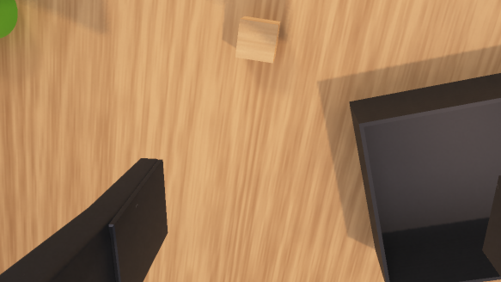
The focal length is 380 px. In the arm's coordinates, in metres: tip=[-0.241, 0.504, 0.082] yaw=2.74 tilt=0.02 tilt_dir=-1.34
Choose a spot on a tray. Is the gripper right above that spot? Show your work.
Tray: at (448, 170)
Going straight down, the gripper lands at: (311, 89)
Error right in the picture ≈ 0.082 m
Error up in the picture ≈ -0.045 m
Picture right, in the arm's axes = (cos(yaw), sin(yaw)) = (cos(2.74), sin(2.74)) = (-0.920, 0.391)
Picture up, in the arm's axes = (-sin(yaw), cos(yaw)) = (-0.391, -0.920)
Move = error right · picture right + error up · picture up = 0.082 · (-0.920, 0.391) + (-0.045) · (-0.391, -0.920) = (-0.058, 0.073) m
New position = tip + move = (-0.241, 0.504) + (-0.058, 0.073) = (-0.299, 0.577) m
Length of the move = √((-0.058)² + 0.073²) = 0.093 m
Lined up (within 0.02 m)? 0.093 ≥ 0.02, so no
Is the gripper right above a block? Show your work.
Block: at (257, 39)
Going straight down, the gripper lands at: (311, 89)
Error right in the picture ≈ -0.030 m
Error up in the picture ≈ 0.030 m
Picture right, in the arm's axes = (cos(yaw), sin(yaw)) = (cos(2.74), sin(2.74)) = (-0.920, 0.391)
Picture up, in the arm's axes = (-sin(yaw), cos(yaw)) = (-0.391, -0.920)
Move = error right · picture right + error up · picture up = -0.030 · (-0.920, 0.391) + 0.030 · (-0.391, -0.920) = (0.016, -0.039) m
New position = tip + move = (-0.241, 0.504) + (0.016, -0.039) = (-0.225, 0.465) m
Length of the move = √(0.016² + (-0.039)²) = 0.042 m
Lined up (within 0.02 m)? 0.042 ≥ 0.02, so no
